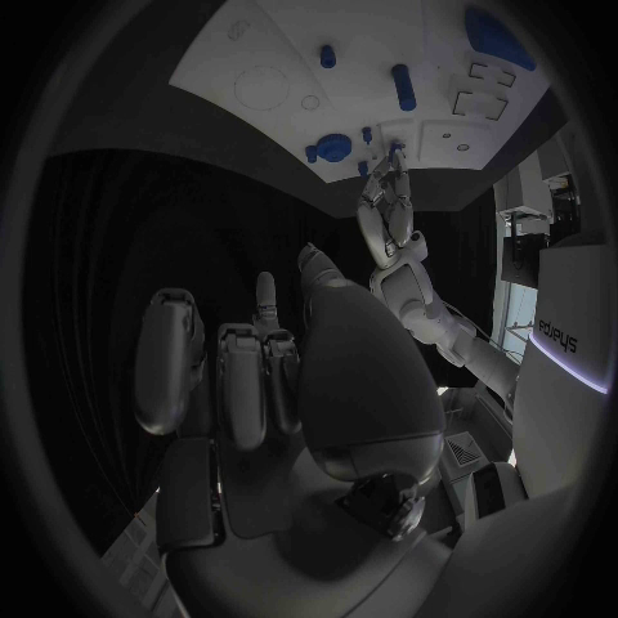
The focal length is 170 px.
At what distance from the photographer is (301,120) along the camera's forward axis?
18.8 centimetres

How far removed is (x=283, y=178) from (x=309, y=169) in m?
0.074

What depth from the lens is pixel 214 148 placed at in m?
0.219

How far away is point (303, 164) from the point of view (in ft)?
1.053

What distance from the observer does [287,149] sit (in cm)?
25.6

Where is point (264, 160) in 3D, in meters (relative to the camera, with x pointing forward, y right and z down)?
(0.291, -0.082, -0.237)

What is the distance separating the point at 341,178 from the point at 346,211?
0.339m

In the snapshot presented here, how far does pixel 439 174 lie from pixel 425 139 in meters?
0.174

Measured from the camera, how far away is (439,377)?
105.7 centimetres

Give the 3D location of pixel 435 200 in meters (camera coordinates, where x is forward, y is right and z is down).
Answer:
(0.460, 0.460, -0.306)

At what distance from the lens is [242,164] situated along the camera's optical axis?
288mm

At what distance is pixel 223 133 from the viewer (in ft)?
0.626

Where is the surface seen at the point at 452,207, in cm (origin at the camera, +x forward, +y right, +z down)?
(49.8, 59.1, -32.4)

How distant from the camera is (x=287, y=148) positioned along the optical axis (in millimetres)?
253

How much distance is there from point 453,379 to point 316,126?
1.535m

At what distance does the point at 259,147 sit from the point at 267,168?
0.075m

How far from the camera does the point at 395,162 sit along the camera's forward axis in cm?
22.2
